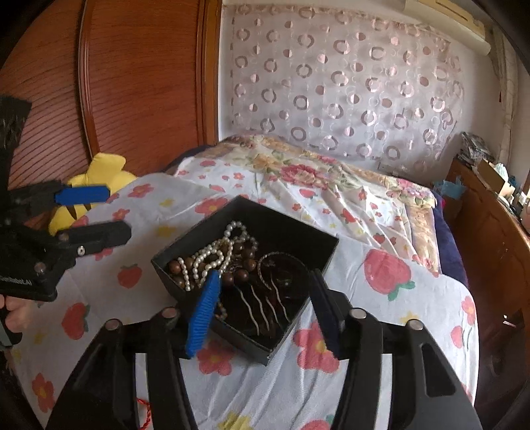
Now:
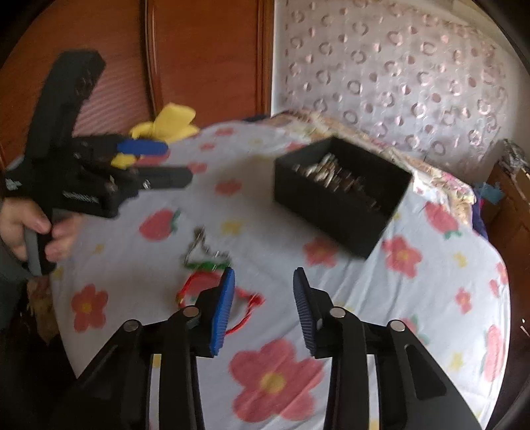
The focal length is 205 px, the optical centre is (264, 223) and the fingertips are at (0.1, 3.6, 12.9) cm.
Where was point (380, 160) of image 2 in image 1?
[302, 224]
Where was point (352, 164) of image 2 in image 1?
[268, 226]
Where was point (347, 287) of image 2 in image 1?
[244, 395]
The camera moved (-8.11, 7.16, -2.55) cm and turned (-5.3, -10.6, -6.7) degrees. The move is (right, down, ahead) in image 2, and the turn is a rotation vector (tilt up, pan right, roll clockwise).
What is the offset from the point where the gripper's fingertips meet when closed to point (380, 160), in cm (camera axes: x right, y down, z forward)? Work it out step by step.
Same point in image 1: (302, 224)
Lens distortion: too large to triangulate
Depth by eye ≈ 22.6 cm
Right of the camera ≈ 15.2 cm
Down from the camera ≈ -8.1 cm
Offset = (right, down, depth) - fingertips = (15.2, -8.1, 22.6) - (0.1, 3.6, 12.9) = (15.1, -11.7, 9.7) cm
Is that point where the fingertips would close? no
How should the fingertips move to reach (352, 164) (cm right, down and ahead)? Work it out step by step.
Same point in image 1: (268, 226)
Lens distortion: too large to triangulate
Depth by eye ≈ 25.9 cm
Right of the camera ≈ 12.3 cm
Down from the camera ≈ -8.2 cm
Offset = (right, down, depth) - fingertips = (12.3, -8.2, 25.9) - (0.1, 3.6, 12.9) = (12.2, -11.8, 13.0) cm
Is that point where the fingertips would close? no
